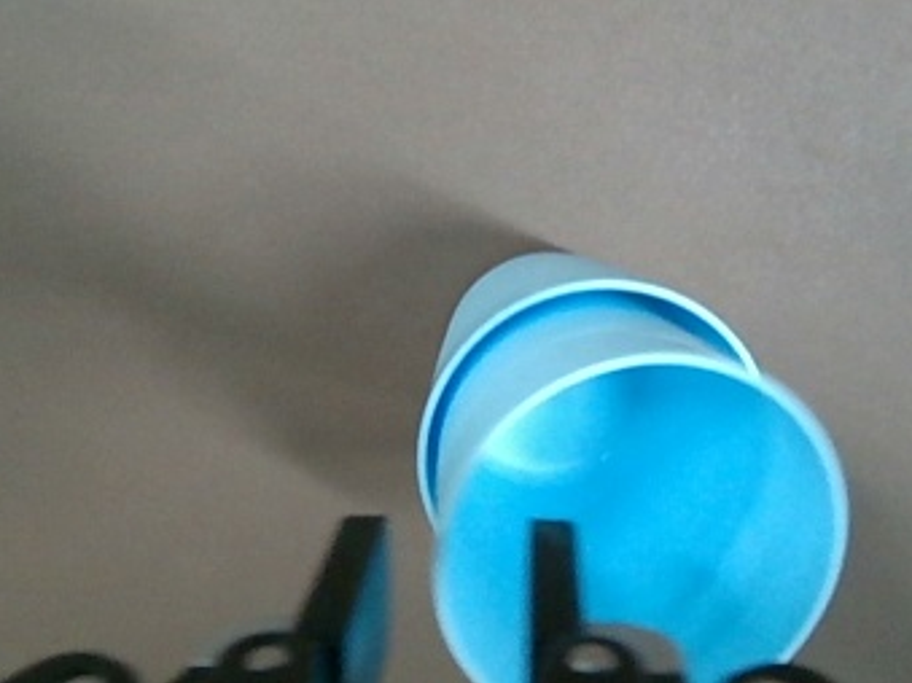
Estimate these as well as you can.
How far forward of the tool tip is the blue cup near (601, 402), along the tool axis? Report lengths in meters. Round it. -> The blue cup near (601, 402) is 0.12 meters ahead.
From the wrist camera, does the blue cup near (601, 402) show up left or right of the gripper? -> For the blue cup near (601, 402), it's right.
